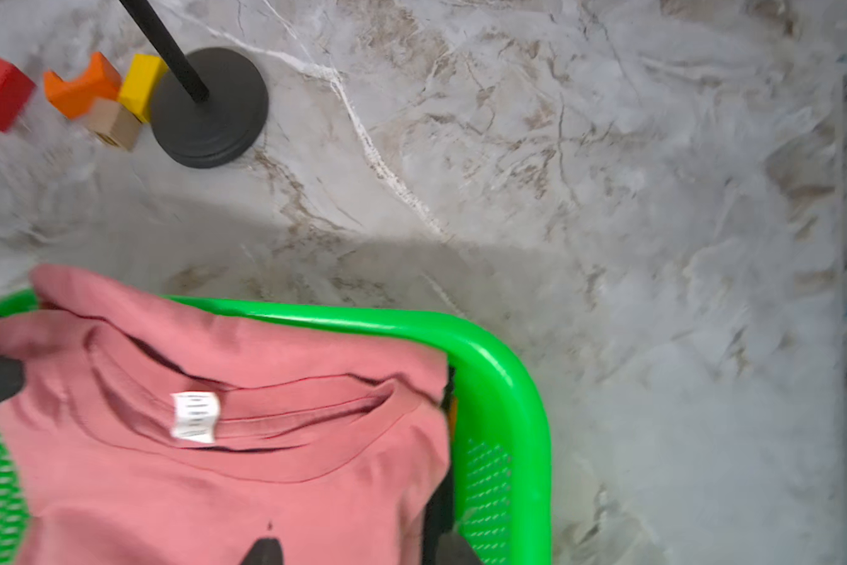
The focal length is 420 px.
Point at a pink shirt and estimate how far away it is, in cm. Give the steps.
Location: (154, 509)
Opposite edges: (14, 461), (419, 550)
Size in the image = sqrt((419 - 14)^2 + (550 - 461)^2) = 415 px
Physical size ≈ 25.8 cm
Depth = focal length * physical size / size in the image = 420 * 25.8 / 415 = 26.1 cm
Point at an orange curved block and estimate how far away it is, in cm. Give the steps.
Location: (70, 94)
Opposite edges: (48, 100), (115, 70)
Size in the image = sqrt((115 - 48)^2 + (100 - 70)^2) = 73 px
Physical size ≈ 6.9 cm
Depth = focal length * physical size / size in the image = 420 * 6.9 / 73 = 39.7 cm
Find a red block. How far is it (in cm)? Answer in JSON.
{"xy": [2, 89], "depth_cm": 41.2}
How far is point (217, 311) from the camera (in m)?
0.254
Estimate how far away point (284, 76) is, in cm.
40.3
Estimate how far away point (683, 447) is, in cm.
29.8
